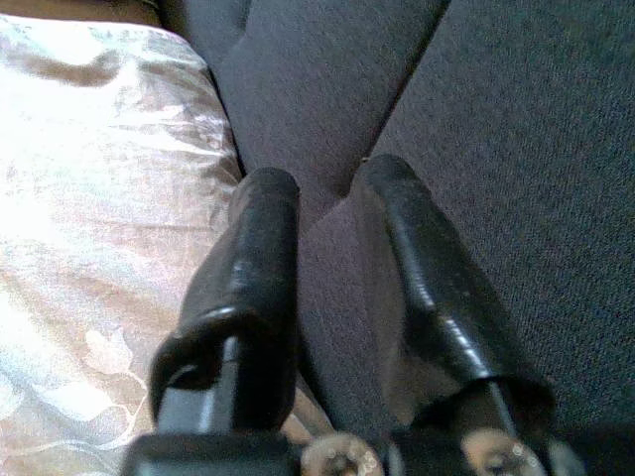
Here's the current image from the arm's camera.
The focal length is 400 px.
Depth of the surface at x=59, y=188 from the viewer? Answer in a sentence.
I'd estimate 11 inches.
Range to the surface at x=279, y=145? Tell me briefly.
Roughly 13 inches from the viewpoint.
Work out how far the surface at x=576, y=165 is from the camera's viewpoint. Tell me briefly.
6 inches or so.
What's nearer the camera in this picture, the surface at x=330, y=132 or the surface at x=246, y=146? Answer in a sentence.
The surface at x=330, y=132 is closer.
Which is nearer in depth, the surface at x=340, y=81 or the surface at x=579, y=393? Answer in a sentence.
The surface at x=579, y=393 is closer.
